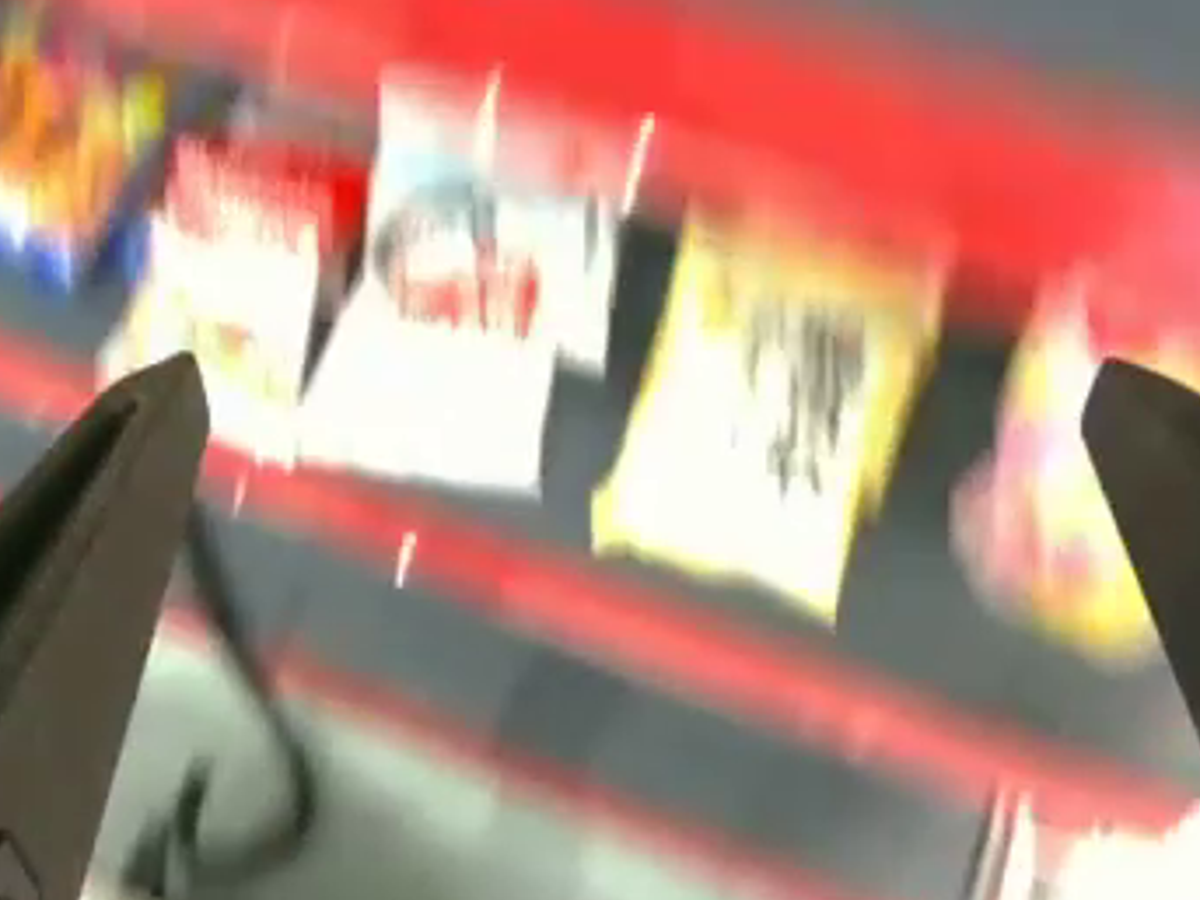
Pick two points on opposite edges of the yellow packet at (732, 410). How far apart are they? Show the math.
Actual size ≈ 14.1 cm
Edge pixels: (644, 381), (890, 463)
Size in the image = √((890 - 644)² + (463 - 381)²) = 259 px
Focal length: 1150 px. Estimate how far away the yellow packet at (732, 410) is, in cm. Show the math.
Distance = focal length · actual size / size in the image = 1150 · 14.1 / 259 = 62.6 cm
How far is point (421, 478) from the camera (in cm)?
62.9
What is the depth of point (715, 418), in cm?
61.5
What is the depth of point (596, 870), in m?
1.02
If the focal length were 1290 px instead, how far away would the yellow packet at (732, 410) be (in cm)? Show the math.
Distance = focal length · actual size / size in the image = 1290 · 14.1 / 259 = 70.2 cm
